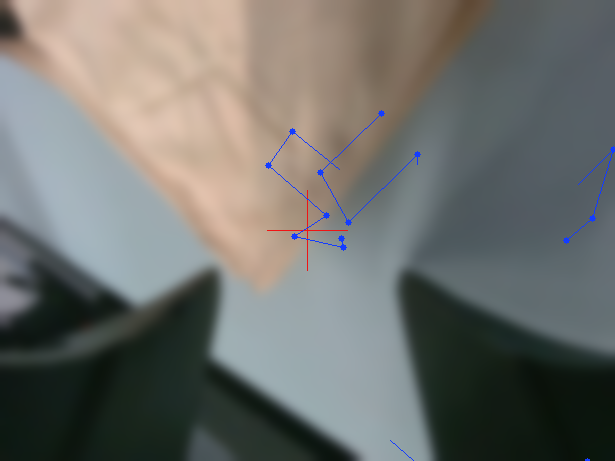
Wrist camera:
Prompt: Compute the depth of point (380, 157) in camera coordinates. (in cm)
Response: 13.7

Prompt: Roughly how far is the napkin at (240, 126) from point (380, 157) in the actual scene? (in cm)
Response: 6.7

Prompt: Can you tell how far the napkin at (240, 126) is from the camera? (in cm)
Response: 16.7

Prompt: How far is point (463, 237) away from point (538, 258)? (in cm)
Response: 2.5

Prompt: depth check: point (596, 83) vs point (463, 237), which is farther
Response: point (463, 237)

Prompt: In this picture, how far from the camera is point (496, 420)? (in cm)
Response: 7.2

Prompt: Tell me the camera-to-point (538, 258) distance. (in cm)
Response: 12.4

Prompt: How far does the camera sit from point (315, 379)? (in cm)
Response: 24.2

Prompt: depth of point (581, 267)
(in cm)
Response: 11.7

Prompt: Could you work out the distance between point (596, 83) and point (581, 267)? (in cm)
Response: 5.6

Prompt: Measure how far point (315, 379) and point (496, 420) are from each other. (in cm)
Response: 18.4

